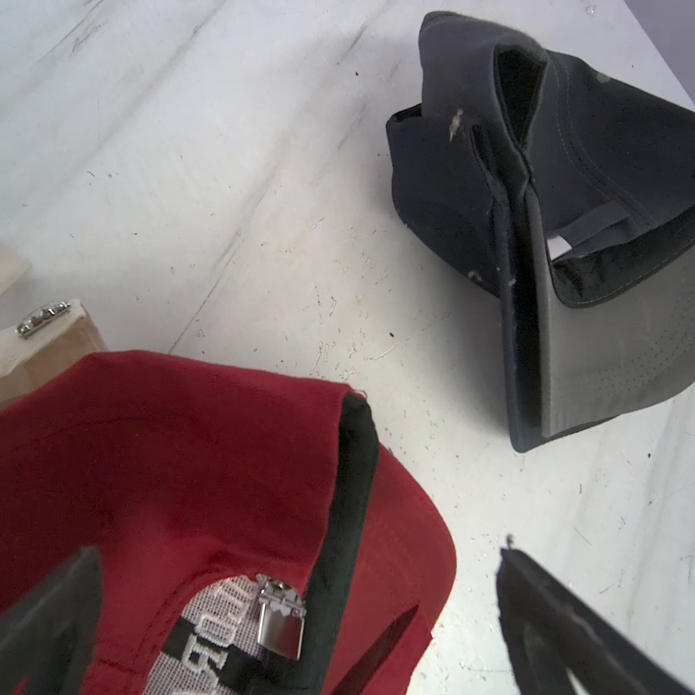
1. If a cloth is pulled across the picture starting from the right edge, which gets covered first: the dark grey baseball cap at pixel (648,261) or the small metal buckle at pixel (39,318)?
the dark grey baseball cap
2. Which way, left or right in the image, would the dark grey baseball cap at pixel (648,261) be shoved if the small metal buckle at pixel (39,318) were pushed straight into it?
right
